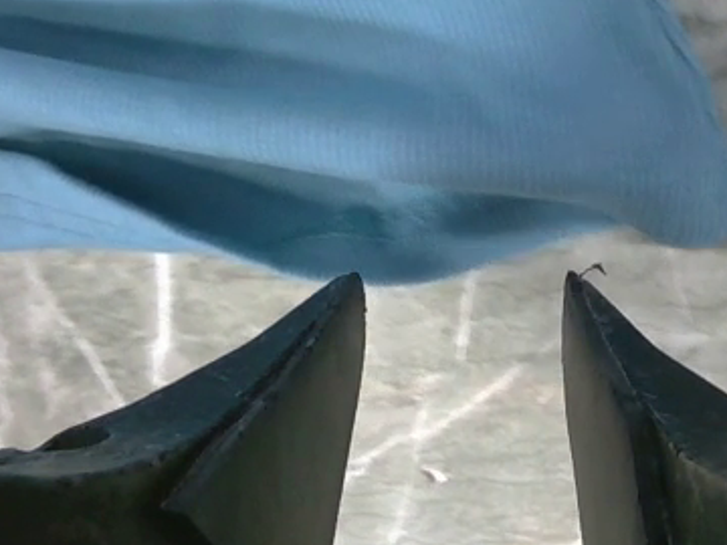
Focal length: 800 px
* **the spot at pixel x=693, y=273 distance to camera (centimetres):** 15.6
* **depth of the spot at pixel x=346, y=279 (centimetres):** 14.8
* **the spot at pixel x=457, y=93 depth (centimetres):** 14.2
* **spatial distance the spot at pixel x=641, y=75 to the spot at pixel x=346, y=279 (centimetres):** 6.4
